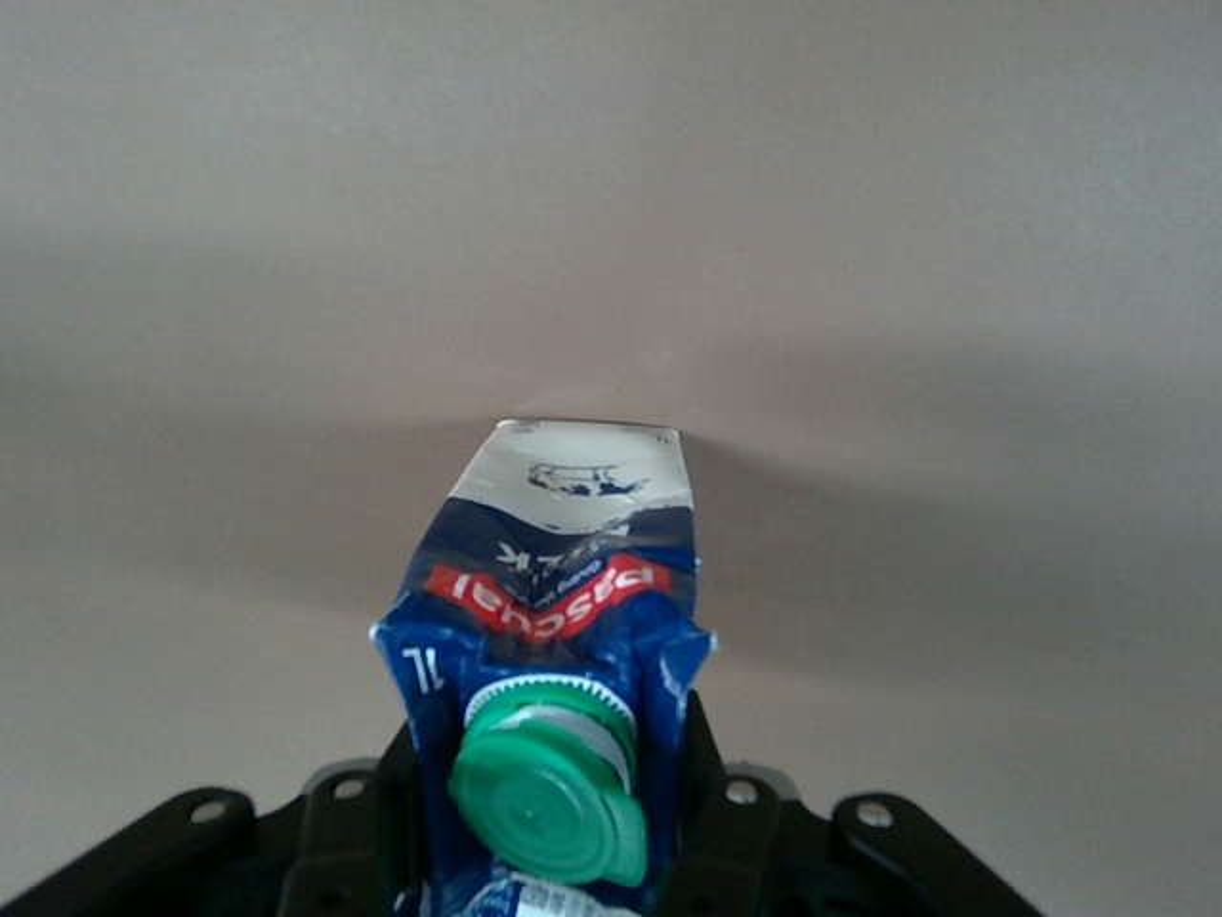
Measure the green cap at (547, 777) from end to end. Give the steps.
Real span ≈ 3.2 cm
Endpoints: (547, 677), (547, 877)
Apparent span = 877 - 677 = 200 px
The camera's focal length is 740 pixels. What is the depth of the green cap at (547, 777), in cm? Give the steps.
Depth = focal length * real span / apparent span = 740 * 3.2 / 200 = 11.8 cm
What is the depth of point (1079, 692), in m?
0.327
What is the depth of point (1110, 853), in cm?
35.3
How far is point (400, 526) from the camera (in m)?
0.330
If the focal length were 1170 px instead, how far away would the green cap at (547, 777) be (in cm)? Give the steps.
Depth = focal length * real span / apparent span = 1170 * 3.2 / 200 = 18.7 cm
